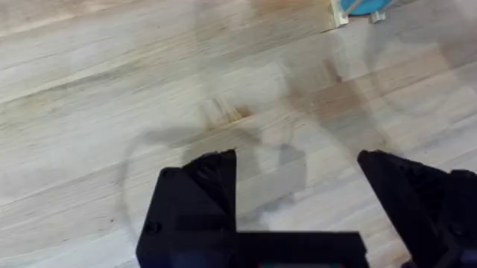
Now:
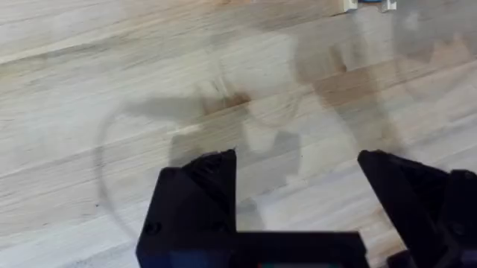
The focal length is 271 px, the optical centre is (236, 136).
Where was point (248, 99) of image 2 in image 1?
[249, 113]
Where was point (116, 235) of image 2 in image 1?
[130, 249]
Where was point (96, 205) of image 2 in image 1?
[111, 220]
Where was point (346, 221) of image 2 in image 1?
[355, 228]
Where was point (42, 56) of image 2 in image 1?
[62, 86]
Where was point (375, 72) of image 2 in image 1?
[370, 81]
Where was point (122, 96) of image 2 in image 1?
[133, 117]
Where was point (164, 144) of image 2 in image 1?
[172, 160]
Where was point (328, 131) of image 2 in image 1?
[328, 139]
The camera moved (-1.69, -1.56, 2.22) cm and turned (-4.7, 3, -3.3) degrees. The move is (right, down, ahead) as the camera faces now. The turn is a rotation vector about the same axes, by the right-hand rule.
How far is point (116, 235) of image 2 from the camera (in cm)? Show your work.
Match in image 1: (130, 249)
Lens distortion: small
Without the rotation = (130, 249) rotated by (4.7, -3, 3.3) degrees = (111, 219)
Shift in y = 219 − 235 = -16 px
Pixels from centre = 219 − 136 = 83 px
Depth = (focal length × move down − pixels from centre × move ahead) ÷ shift = (271 × (-1.56) − 83 × 2.22) ÷ (-16) = (-422.76 − 184.26) ÷ (-16) = -607.02 ÷ (-16) = 37.9 cm
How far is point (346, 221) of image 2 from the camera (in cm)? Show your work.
Match in image 1: (355, 228)
Lens distortion: small
Without the rotation = (355, 228) rotated by (4.7, -3, 3.3) degrees = (331, 208)
Shift in x = 331 − 346 = -15 px
Pixels from centre = 331 − 236 = 95 px
Depth = (focal length × move right − pixels from centre × move ahead) ÷ shift = (271 × (-1.69) − 95 × 2.22) ÷ (-15) = (-457.99 − 210.9) ÷ (-15) = -668.89 ÷ (-15) = 44.6 cm
